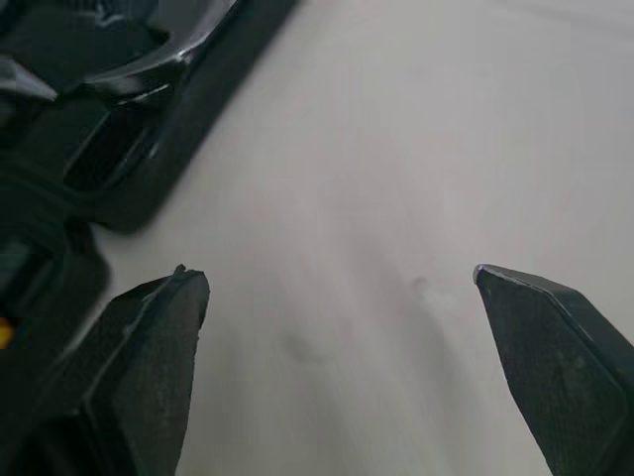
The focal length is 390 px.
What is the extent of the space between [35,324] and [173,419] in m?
0.10

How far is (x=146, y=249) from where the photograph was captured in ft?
0.51

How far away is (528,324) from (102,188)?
142 millimetres

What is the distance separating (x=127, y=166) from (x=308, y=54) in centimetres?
9.9

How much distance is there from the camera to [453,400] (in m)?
0.12

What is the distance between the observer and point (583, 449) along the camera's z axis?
0.06 m

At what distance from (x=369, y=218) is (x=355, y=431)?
0.07 metres

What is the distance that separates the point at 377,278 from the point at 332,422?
0.05 metres

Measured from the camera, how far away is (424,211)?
0.481 feet

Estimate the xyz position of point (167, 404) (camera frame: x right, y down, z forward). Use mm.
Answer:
(-27, 30, 69)

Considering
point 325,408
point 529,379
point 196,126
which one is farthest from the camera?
point 196,126

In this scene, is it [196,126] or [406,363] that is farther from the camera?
[196,126]

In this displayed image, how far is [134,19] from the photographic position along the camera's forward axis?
0.17 m

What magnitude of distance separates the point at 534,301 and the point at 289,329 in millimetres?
84

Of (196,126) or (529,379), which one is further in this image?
(196,126)

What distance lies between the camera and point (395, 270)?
0.14 m

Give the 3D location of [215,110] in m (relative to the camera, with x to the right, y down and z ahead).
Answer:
(-0.046, -0.057, 0.174)

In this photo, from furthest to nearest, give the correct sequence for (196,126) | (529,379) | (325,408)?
1. (196,126)
2. (325,408)
3. (529,379)

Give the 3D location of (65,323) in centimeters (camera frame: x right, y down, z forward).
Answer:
(-9.2, 3.1, 14.0)

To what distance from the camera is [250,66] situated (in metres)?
0.18

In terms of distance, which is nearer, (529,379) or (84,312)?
(529,379)

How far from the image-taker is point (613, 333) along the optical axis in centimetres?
6.3

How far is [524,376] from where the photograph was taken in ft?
0.26
